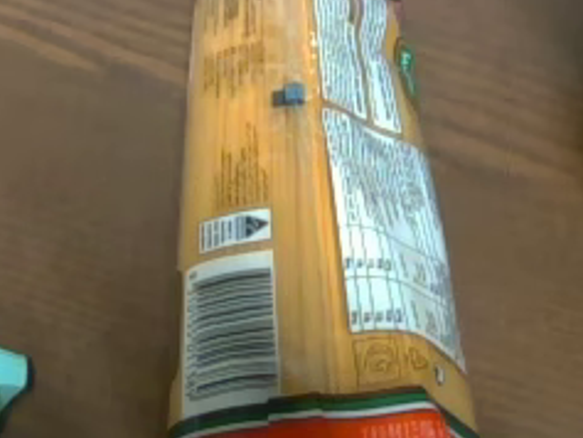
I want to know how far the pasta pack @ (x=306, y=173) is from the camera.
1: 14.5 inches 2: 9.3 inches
2
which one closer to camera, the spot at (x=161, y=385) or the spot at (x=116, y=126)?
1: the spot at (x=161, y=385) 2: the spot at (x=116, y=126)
1
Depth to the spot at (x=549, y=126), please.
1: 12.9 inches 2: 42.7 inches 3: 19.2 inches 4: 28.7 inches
1
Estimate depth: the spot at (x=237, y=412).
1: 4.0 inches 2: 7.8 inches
2
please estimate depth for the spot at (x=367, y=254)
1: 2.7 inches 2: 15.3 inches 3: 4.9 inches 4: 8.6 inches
4
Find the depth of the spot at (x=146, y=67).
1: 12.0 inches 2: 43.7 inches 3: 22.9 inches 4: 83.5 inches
1
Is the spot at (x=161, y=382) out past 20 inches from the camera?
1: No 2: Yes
1
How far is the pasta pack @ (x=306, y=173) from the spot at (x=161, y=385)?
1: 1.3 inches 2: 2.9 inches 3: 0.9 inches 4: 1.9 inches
2
